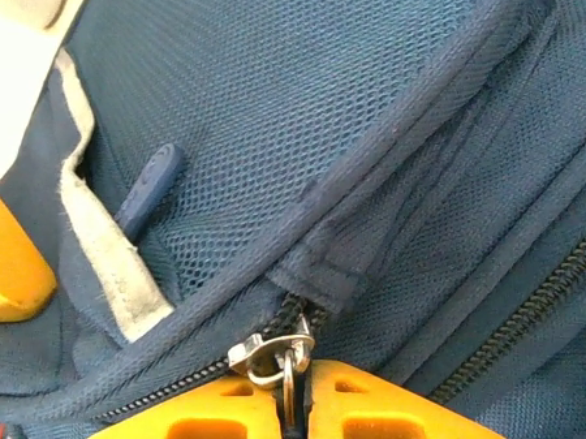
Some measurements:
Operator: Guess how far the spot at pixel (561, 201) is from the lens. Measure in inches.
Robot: Around 3.6 in.
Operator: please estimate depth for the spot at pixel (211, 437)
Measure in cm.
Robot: Around 7.3 cm.
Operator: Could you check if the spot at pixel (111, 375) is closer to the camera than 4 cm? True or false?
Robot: False.
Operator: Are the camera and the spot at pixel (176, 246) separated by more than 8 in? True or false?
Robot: False.
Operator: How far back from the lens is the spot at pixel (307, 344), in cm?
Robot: Around 8.1 cm.
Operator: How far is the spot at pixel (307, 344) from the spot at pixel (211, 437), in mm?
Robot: Around 19 mm.
